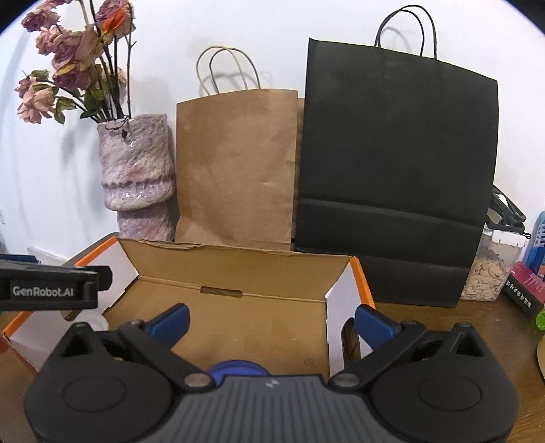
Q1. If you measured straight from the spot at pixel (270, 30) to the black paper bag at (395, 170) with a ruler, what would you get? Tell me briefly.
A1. Somewhere around 30 cm.

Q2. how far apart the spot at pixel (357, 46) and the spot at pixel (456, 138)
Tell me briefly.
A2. About 16 cm apart.

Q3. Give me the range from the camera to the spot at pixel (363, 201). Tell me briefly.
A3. 28 cm from the camera.

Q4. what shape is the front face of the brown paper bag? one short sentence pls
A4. It's an upright rectangle.

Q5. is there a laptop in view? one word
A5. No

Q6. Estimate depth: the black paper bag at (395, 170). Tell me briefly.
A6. Roughly 26 cm from the viewpoint.

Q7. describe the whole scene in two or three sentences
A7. An open box with a brown interior sits on a wooden surface, with black gripper fingers in front of it. Behind it are a stone-look vase of dried-looking pink flowers, a brown paper bag and a big black paper bag against a white wall. A clear container and some colorful items are at the right edge.

